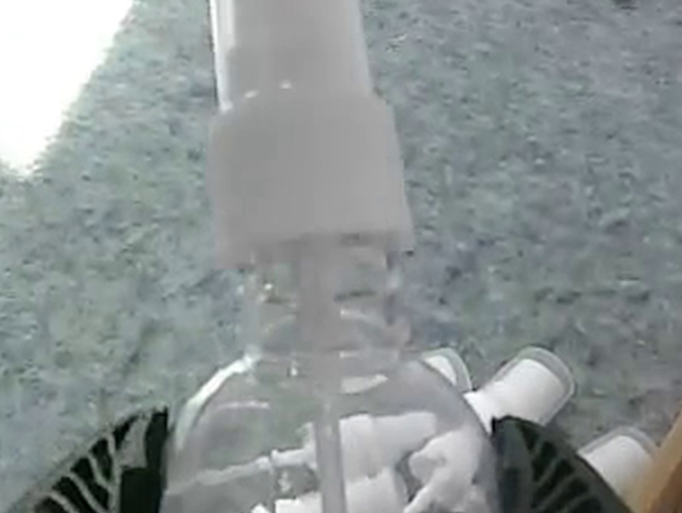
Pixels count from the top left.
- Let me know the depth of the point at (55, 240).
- approx. 37.5 cm
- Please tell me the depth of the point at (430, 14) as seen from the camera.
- approx. 52.5 cm
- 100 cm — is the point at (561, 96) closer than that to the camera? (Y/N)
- Y
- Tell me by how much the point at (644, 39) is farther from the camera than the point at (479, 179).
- approx. 8.8 cm
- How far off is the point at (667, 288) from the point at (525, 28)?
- approx. 18.4 cm
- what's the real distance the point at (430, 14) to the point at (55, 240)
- approx. 24.4 cm
